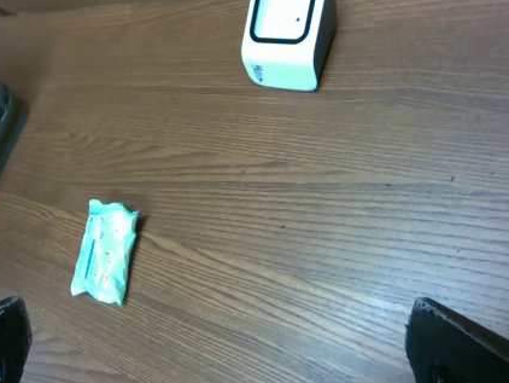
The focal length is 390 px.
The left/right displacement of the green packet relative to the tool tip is 14.6 centimetres to the left.
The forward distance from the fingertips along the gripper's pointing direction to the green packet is 31.7 centimetres.
